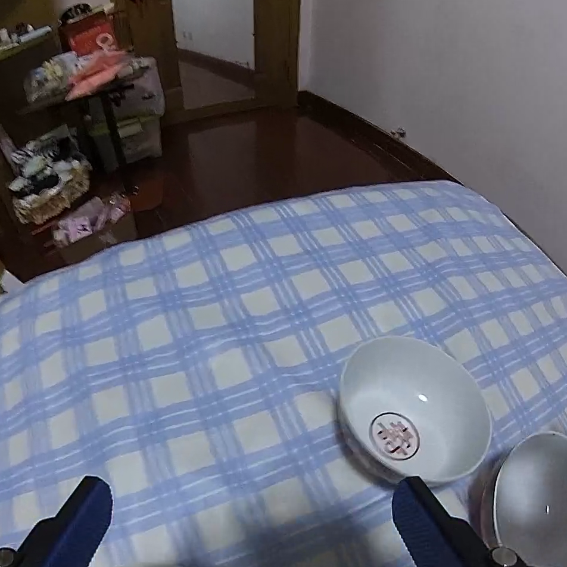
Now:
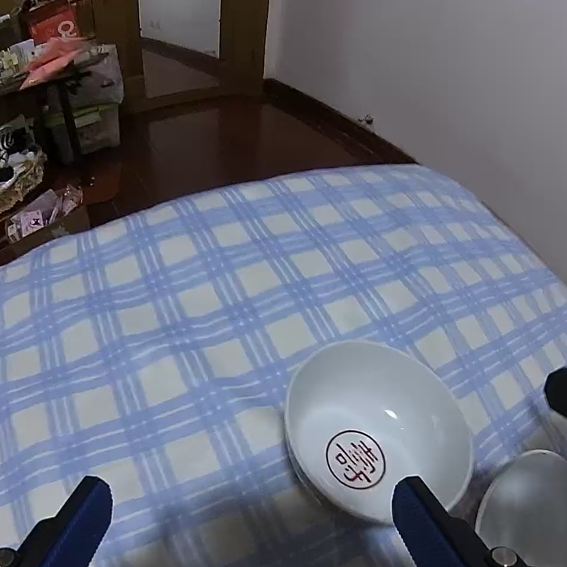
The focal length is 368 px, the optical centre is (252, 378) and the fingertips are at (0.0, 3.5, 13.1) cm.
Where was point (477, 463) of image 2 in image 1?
[497, 445]
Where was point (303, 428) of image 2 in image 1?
[352, 409]
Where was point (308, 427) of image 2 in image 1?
[355, 408]
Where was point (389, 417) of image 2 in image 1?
[423, 402]
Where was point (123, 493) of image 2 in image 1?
[195, 462]
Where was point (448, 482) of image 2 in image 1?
[470, 460]
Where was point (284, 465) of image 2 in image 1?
[335, 439]
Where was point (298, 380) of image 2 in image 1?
[349, 366]
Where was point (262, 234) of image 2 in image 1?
[312, 245]
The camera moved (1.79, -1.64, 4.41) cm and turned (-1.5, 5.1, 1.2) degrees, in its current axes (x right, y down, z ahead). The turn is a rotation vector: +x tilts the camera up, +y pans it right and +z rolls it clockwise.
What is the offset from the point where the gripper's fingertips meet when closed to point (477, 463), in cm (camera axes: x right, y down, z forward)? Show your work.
Same point in image 1: (497, 445)
Lens distortion: large, but it has little effect on this depth
With the camera's turn undone = (497, 445) rotated by (1.5, -5.1, -1.2) degrees = (453, 427)
Shift in y = 427 - 463 = -36 px
Pixels from centre = 427 - 378 = 49 px
Depth = (focal length * move down - pixels from centre * move ahead) / shift = (368 * (-1.64) - 49 * 4.41) / (-36) = (-603.52 - 216.09) / (-36) = -819.61 / (-36) = 22.8 cm
Right of the camera: about 16.5 cm
Down from the camera: about 6.2 cm
From the fingertips = (right, down, depth) - fingertips = (16.5, 6.2, 22.8) - (0.0, 3.5, 13.1) = (16.5, 2.7, 9.7) cm
Between the fingers? no
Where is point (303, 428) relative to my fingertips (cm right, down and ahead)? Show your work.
Same point in image 1: (352, 409)
Lens distortion: small
With the camera's turn undone = (352, 409) rotated by (1.5, -5.1, -1.2) degrees = (318, 397)
Shift in y = 397 - 428 = -31 px
Pixels from centre = 397 - 378 = 19 px
Depth = (focal length * move down - pixels from centre * move ahead) / shift = (368 * (-1.64) - 19 * 4.41) / (-31) = (-603.52 - 83.79) / (-31) = -687.31 / (-31) = 22.2 cm
Right of the camera = (x - centre x) * depth / focal length = (303 - 252) * 22.2 / 368 = 3.1 cm
Down from the camera = (y - centre y) * depth / focal length = (428 - 378) * 22.2 / 368 = 3.0 cm
From the fingertips = (right, down, depth) - fingertips = (3.1, 3.0, 22.2) - (0.0, 3.5, 13.1) = (3.1, -0.5, 9.1) cm
Between the fingers? no
